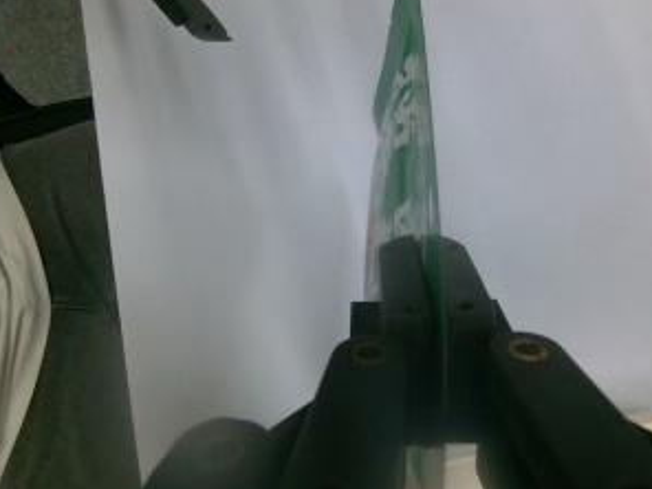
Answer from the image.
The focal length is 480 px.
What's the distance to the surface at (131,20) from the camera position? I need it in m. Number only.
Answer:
0.390
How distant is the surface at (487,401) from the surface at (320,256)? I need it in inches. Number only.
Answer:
10.9
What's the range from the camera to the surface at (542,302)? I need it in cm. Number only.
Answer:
32.9
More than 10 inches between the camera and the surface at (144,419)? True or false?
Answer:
true
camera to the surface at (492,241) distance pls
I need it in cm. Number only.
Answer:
33.8
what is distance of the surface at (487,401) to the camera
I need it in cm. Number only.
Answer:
7.6
